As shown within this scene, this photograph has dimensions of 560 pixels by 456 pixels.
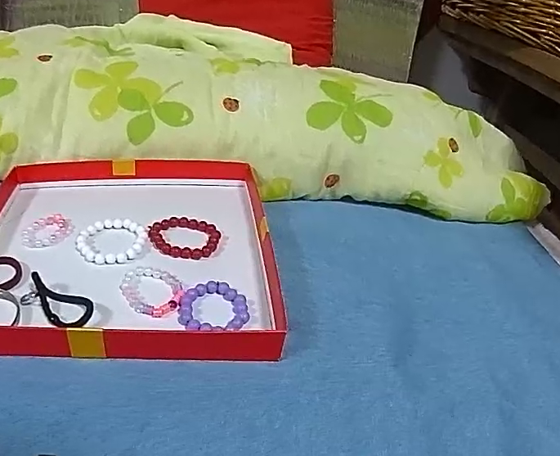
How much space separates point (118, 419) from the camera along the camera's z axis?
0.932ft

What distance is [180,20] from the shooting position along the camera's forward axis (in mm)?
940

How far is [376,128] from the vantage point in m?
0.575

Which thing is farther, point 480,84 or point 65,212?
point 480,84

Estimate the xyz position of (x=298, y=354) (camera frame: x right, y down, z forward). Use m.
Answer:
(0.015, 0.092, 0.363)

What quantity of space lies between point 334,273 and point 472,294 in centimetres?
14.9

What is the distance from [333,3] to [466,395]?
0.929 metres

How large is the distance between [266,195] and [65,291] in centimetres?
26.1

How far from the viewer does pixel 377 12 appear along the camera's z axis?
1047mm

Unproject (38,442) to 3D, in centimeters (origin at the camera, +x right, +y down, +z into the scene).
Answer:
(-14.5, 12.6, 25.7)

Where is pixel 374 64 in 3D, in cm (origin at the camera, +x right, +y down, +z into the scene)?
(22.3, -37.8, 110.0)

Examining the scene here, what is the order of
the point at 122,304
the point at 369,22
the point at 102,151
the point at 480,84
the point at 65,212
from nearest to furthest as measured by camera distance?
the point at 122,304 < the point at 65,212 < the point at 102,151 < the point at 369,22 < the point at 480,84

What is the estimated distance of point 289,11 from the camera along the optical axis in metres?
0.995

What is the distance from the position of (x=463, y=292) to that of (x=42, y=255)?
405 mm

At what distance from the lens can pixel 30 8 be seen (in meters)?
0.995

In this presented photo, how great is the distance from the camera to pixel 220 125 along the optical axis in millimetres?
554

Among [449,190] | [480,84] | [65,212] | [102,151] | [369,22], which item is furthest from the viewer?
[480,84]

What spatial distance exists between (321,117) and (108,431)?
41.1 cm

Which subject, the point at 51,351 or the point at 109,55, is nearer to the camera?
the point at 51,351

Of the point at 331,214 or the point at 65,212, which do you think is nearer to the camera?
the point at 65,212

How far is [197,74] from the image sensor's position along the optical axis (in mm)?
582

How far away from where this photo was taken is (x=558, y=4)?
659 mm

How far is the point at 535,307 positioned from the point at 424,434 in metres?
0.256
